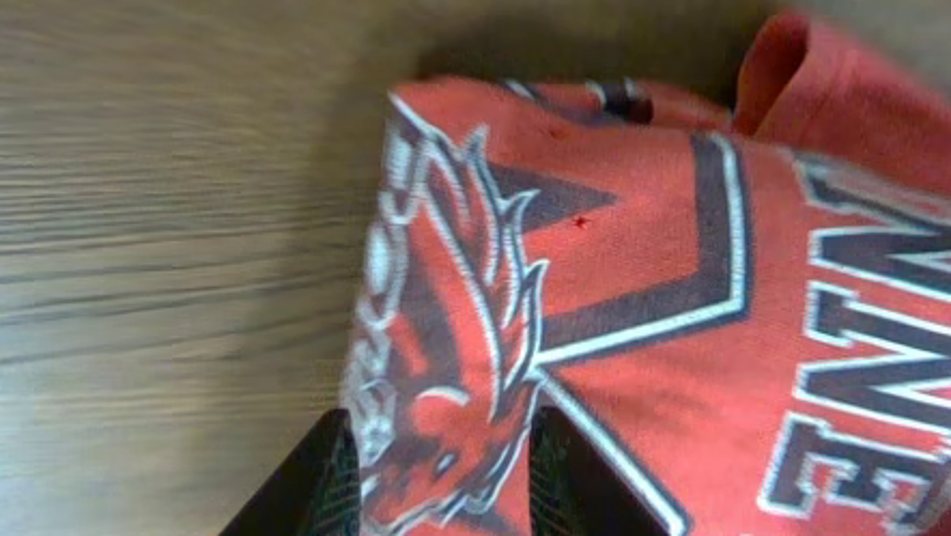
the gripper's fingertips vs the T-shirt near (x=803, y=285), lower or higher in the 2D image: lower
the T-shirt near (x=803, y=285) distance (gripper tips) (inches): 3.5
